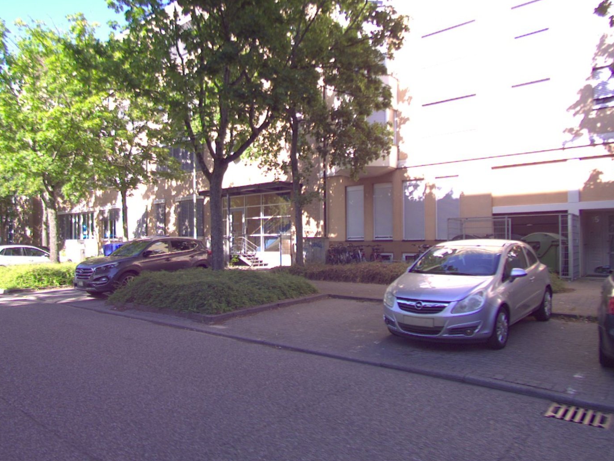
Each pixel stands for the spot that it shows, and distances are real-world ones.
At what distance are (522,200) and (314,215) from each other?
8.84 m

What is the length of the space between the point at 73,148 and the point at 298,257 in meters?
10.2

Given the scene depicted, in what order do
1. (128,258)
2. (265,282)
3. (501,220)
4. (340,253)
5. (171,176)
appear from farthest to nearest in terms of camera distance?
1. (171,176)
2. (340,253)
3. (501,220)
4. (128,258)
5. (265,282)

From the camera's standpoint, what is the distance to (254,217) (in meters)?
27.9

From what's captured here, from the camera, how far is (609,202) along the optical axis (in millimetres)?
14978

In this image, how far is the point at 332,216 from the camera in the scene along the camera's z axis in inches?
824

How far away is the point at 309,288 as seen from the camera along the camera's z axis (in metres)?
11.5

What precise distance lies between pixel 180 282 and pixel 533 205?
12.6 meters

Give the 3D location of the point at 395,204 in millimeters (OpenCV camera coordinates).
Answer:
(3649, -1048, 19074)

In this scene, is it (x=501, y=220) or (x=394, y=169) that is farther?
(x=394, y=169)

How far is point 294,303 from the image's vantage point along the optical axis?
1030 cm

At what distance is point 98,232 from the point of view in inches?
1334

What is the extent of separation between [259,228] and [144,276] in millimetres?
16100

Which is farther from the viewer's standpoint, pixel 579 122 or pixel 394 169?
pixel 394 169

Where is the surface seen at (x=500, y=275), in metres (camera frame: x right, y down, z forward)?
(2.72, 0.62, 6.58)

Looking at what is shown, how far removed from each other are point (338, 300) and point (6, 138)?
1407cm

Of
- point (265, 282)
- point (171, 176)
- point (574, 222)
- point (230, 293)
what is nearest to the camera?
point (230, 293)

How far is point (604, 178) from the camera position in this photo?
15142 millimetres

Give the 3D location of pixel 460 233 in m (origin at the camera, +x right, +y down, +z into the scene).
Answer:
(5.76, 0.13, 17.38)

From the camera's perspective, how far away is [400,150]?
19.0 m

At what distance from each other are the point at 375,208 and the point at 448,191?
10.4ft

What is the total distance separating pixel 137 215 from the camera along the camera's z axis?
30.4 metres

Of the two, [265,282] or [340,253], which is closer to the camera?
[265,282]
